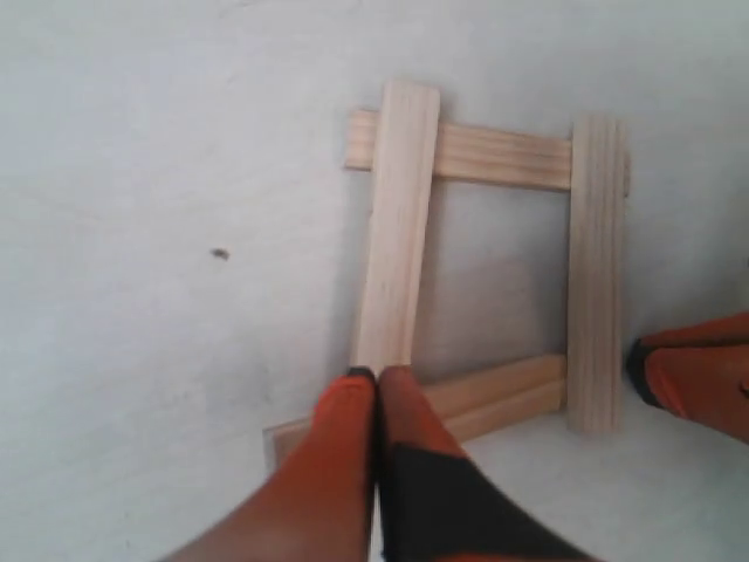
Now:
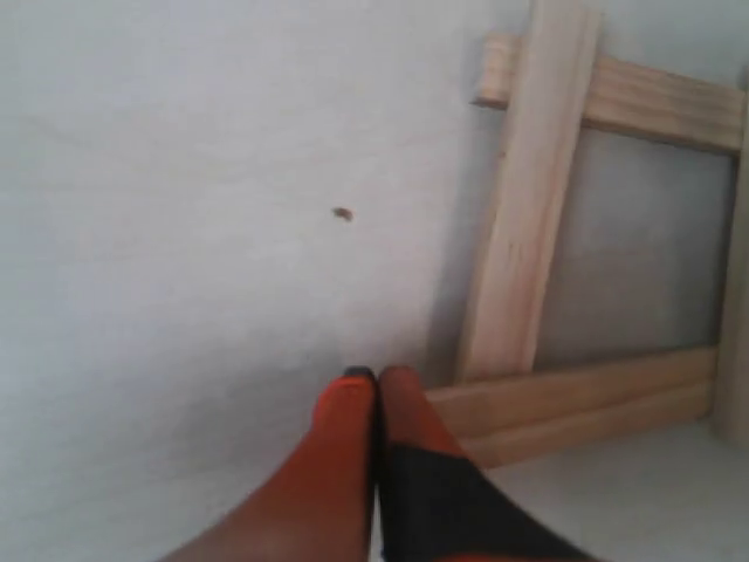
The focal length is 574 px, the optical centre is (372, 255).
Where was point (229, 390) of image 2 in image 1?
[133, 410]
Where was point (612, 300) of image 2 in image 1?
[471, 315]
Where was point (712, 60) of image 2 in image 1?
[547, 113]
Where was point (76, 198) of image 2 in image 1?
out of view
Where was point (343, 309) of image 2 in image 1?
[234, 335]
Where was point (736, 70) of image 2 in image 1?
[568, 120]
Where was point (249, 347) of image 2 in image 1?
[150, 371]
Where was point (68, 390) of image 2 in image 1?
out of view
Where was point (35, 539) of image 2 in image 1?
out of view
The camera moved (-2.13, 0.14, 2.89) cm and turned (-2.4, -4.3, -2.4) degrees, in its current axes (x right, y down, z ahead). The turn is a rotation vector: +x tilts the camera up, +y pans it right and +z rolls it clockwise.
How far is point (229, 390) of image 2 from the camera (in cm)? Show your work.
Same point in image 1: (133, 410)
Lens distortion: small
Corrected for the turn = (133, 410) rotated by (2.4, 4.3, 2.4) degrees = (179, 372)
Shift in x = 179 - 229 = -50 px
Pixels from centre = 179 - 372 = -193 px
Depth = (focal length * move right - pixels from centre * move ahead) / shift = (574 * (-2.13) - (-193) * 2.89) / (-50) = (-1222.62 - (-557.77)) / (-50) = -664.85 / (-50) = 13.3 cm
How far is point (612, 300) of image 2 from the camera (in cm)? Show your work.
Same point in image 1: (471, 315)
Lens distortion: small
Corrected for the turn = (471, 315) rotated by (2.4, 4.3, 2.4) degrees = (513, 297)
Shift in x = 513 - 612 = -99 px
Pixels from centre = 513 - 372 = 141 px
Depth = (focal length * move right - pixels from centre * move ahead) / shift = (574 * (-2.13) - 141 * 2.89) / (-99) = (-1222.62 - 407.49) / (-99) = -1630.11 / (-99) = 16.5 cm
